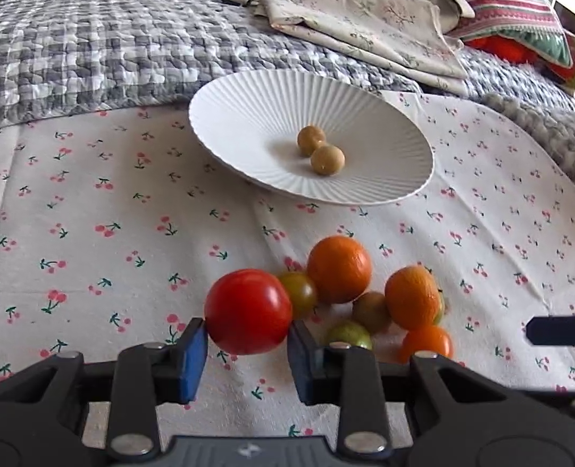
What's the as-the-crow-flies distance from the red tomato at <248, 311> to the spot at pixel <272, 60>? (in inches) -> ~14in
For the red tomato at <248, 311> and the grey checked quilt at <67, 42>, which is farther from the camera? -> The grey checked quilt is further away.
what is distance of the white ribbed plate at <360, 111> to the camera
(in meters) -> The camera is 0.39m from the white ribbed plate at <360, 111>.
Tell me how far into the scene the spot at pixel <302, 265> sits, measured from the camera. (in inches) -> Estimated at 11in.
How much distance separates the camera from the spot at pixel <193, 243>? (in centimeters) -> Roughly 26cm.
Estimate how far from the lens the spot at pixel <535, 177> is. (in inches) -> Depth: 16in.
